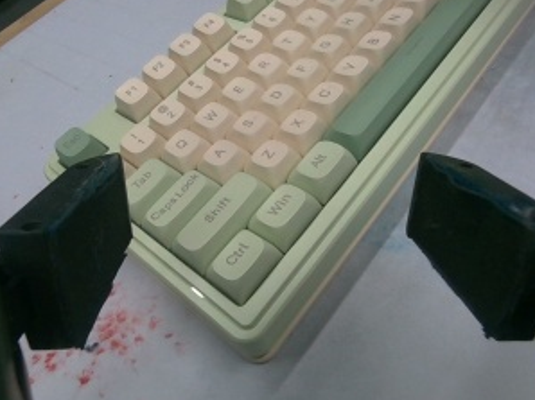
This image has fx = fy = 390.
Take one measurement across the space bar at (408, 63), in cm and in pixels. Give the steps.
Physical size ≈ 1.7 cm
Endpoints: (395, 52), (426, 77)
Size in the image = √((426 - 395)² + (77 - 52)²) = 40 px
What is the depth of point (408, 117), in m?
0.155
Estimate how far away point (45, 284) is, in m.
0.072
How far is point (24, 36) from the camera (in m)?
0.367
